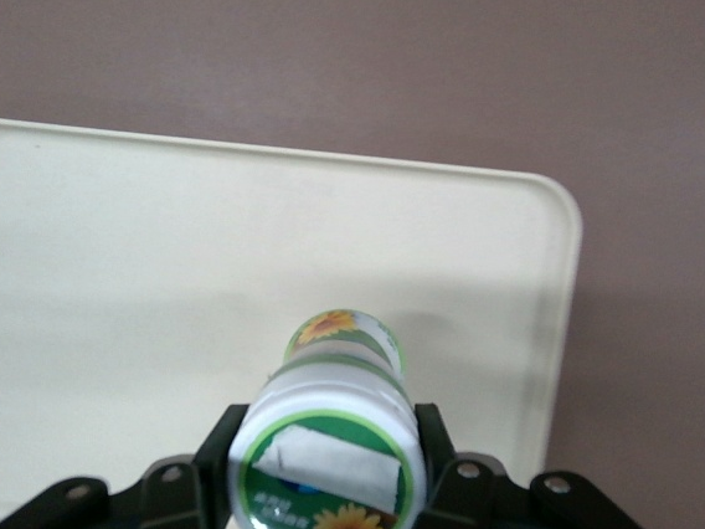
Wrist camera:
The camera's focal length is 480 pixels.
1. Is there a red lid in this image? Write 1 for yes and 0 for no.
0
